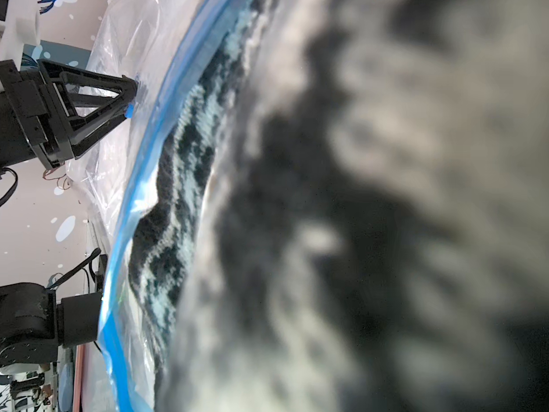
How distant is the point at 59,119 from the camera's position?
0.649ft

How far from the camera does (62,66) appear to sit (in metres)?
0.206

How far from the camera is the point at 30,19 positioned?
8.07 inches

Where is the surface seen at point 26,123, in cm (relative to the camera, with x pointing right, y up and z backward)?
(-17.2, 5.3, -18.6)

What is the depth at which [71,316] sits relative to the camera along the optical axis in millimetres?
364

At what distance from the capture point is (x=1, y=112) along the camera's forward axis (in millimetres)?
188

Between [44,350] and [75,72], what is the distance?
29.4cm

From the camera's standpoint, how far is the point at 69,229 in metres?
0.620

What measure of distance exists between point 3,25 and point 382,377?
1.004 feet

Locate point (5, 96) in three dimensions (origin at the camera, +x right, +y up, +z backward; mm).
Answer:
(-192, 72, -189)

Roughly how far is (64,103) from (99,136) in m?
0.052

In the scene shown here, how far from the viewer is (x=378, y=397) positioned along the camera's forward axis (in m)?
0.058

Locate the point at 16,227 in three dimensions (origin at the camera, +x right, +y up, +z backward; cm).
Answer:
(-53.1, -4.1, -55.7)

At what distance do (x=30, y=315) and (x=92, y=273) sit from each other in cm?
13.8

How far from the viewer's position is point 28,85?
7.20 inches

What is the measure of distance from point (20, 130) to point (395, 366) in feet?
0.848

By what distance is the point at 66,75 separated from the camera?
0.684 ft
